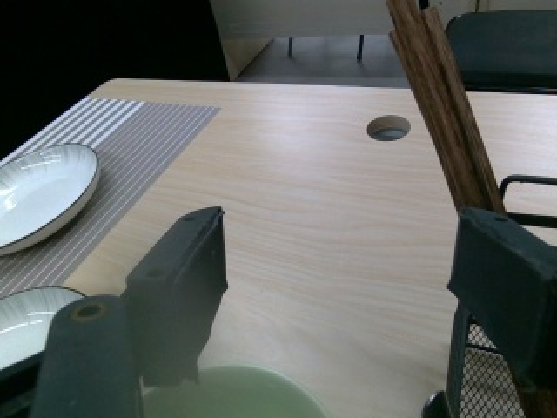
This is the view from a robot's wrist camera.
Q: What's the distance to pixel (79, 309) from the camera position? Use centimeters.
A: 6.9 cm
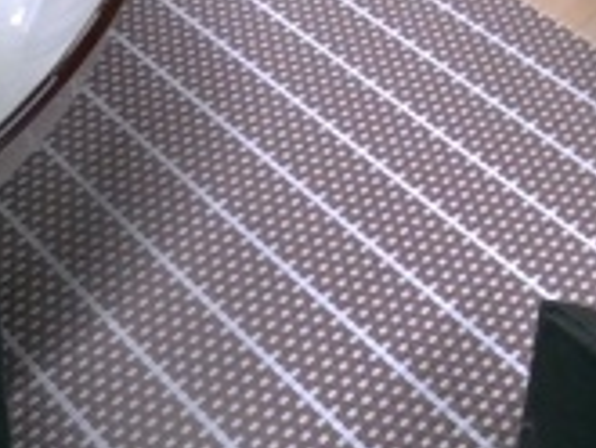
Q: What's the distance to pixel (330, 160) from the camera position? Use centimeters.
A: 13.4 cm
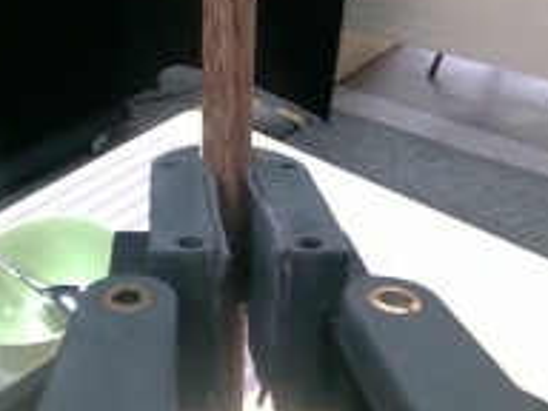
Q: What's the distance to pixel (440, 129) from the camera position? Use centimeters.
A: 186.9 cm
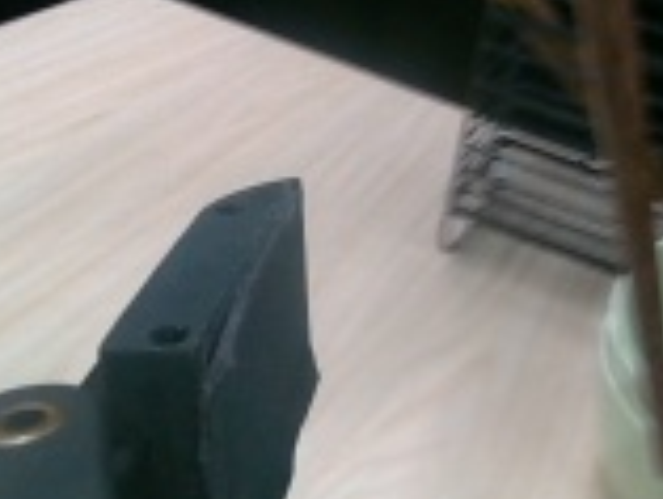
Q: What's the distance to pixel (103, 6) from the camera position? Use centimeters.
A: 61.2 cm
